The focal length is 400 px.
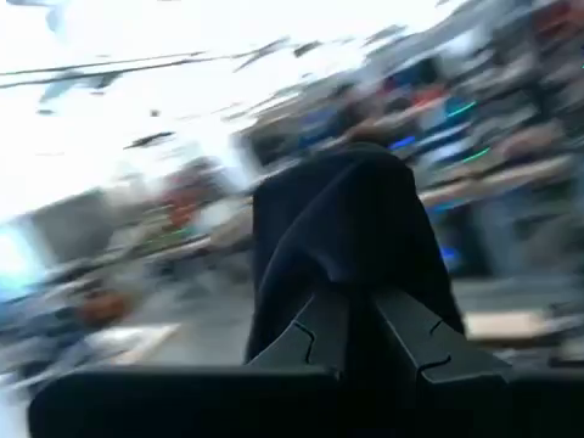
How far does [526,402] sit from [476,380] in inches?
0.40

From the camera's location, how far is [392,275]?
103mm

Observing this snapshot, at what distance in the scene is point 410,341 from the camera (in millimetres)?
66

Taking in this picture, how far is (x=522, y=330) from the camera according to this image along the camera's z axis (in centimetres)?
78.4

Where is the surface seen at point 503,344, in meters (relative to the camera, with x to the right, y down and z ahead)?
(0.432, 0.258, 0.770)

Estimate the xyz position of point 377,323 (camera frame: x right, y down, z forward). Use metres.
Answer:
(0.018, 0.022, 0.082)

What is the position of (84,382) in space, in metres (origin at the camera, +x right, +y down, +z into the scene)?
(-0.018, 0.015, 0.036)

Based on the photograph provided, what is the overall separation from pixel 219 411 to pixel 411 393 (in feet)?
0.129

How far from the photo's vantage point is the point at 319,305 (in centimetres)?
8.1

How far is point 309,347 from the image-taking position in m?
0.065

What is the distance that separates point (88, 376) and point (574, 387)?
0.142 ft

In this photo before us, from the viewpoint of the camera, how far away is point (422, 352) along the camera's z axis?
62mm

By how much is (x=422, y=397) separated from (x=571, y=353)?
2.655 ft

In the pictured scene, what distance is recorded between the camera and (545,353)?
69.9 cm

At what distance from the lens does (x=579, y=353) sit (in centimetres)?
66.0

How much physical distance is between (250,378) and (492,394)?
24 millimetres

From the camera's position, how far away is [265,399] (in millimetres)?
35
